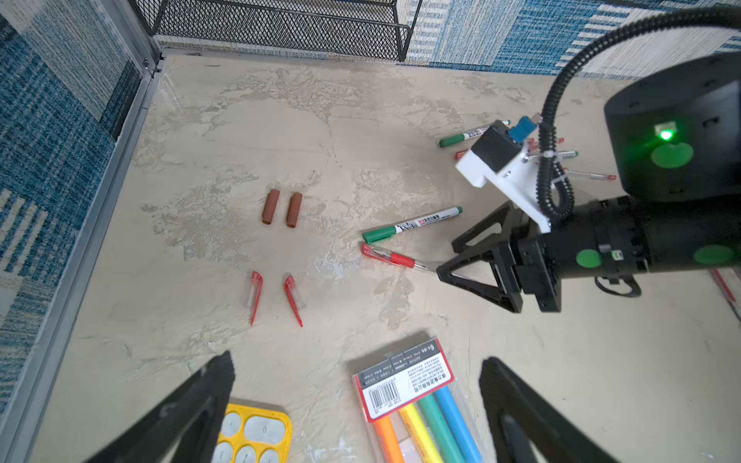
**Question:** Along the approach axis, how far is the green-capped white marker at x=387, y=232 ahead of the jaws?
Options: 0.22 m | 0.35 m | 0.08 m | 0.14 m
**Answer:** 0.22 m

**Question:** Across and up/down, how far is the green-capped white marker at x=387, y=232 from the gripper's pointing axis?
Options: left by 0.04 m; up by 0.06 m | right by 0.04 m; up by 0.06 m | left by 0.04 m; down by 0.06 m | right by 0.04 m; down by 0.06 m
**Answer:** right by 0.04 m; down by 0.06 m

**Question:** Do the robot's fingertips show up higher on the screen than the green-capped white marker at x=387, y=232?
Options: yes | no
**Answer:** no

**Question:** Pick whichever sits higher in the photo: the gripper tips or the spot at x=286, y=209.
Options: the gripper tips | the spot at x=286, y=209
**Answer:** the spot at x=286, y=209

